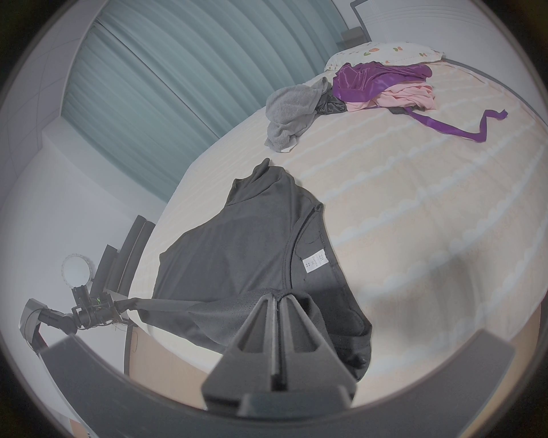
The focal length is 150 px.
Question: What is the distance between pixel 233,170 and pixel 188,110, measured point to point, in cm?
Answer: 139.8 centimeters

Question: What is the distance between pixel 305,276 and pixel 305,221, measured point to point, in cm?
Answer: 8.1 centimeters

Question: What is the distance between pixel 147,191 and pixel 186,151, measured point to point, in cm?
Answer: 129.0 centimeters

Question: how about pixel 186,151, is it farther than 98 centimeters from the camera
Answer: yes

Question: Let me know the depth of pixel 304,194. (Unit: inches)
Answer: 9.8 inches

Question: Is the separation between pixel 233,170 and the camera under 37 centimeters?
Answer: no

